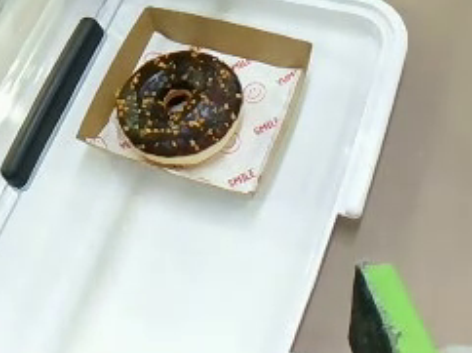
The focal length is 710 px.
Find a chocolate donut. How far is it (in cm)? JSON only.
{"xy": [178, 108], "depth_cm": 51.2}
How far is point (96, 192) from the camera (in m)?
0.518
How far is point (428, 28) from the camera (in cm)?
53.4
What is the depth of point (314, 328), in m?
0.434
